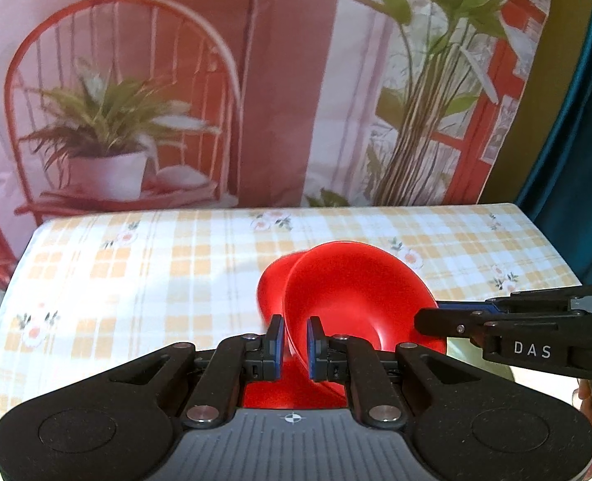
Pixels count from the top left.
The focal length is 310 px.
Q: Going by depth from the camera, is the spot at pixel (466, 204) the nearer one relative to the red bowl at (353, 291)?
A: No.
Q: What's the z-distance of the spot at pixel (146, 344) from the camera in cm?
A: 27.4 cm, roughly.
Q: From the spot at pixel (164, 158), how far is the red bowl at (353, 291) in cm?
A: Just about 37.5 cm.
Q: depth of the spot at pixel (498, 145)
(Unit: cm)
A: Approximately 51.3 cm.
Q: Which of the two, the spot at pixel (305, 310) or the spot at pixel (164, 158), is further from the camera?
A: It would be the spot at pixel (164, 158).
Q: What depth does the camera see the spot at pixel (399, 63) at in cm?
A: Depth: 39.4 cm.
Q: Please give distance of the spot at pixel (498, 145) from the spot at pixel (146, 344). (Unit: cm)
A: Just about 68.3 cm.
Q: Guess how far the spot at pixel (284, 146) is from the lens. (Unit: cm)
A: 47.8 cm or so.
